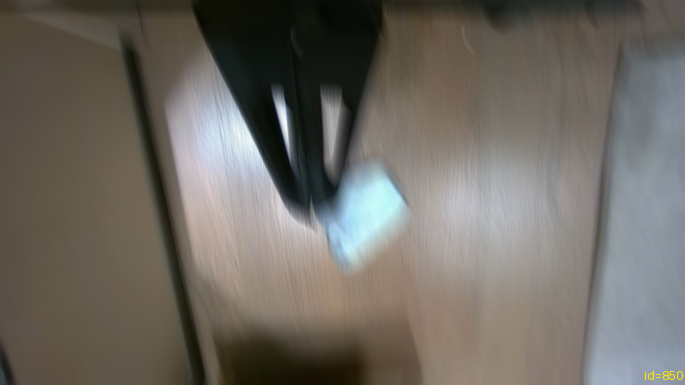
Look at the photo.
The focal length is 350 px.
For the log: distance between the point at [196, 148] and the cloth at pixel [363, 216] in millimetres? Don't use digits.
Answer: Three hundred thirty-eight millimetres.
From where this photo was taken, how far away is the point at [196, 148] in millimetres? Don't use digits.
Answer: Six hundred thirty-eight millimetres.
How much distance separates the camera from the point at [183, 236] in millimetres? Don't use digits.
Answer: Six hundred eighty-six millimetres.
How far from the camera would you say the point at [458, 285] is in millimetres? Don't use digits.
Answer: Seven hundred fifty millimetres.
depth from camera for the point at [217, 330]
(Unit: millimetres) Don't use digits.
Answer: Seven hundred thirty-nine millimetres.
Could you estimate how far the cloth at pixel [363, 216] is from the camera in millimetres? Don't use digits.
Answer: Six hundred forty-seven millimetres.
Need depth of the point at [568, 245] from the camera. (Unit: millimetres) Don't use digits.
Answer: Seven hundred forty-three millimetres.
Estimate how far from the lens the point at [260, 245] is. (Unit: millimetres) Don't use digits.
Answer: Six hundred ninety-two millimetres.
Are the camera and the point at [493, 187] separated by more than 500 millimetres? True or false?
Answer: True.
